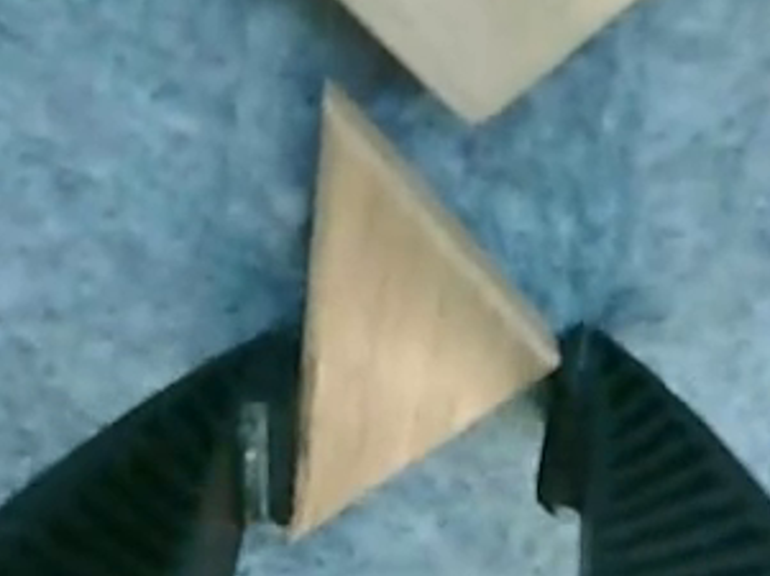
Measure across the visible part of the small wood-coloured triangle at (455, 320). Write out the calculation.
Actual size ≈ 2.3 cm
Edges: (306, 309), (543, 327)
Size in pixels = √((543 − 306)² + (327 − 309)²) = 238 px
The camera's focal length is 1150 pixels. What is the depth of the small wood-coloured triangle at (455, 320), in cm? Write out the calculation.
Depth = focal length × actual size / size in pixels = 1150 × 2.3 / 238 = 11.1 cm
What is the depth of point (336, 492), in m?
0.114
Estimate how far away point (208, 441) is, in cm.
10.3
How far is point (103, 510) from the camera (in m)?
0.095
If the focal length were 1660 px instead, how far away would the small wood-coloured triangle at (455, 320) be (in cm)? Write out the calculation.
Depth = focal length × actual size / size in pixels = 1660 × 2.3 / 238 = 16.0 cm
